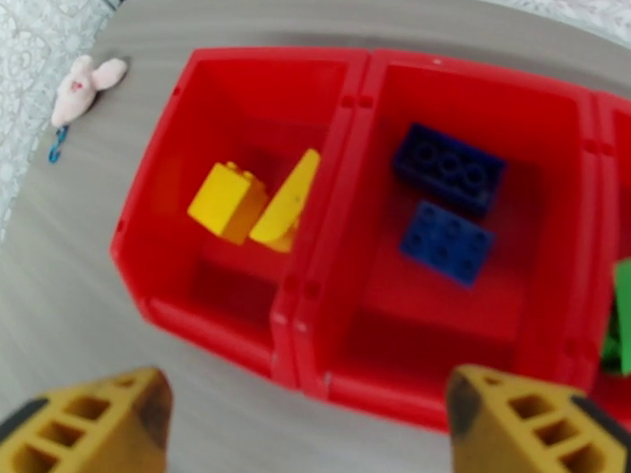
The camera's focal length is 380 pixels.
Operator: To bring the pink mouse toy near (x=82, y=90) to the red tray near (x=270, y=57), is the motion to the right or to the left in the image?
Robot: Right
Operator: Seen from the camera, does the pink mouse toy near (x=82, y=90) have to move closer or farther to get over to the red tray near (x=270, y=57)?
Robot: Closer
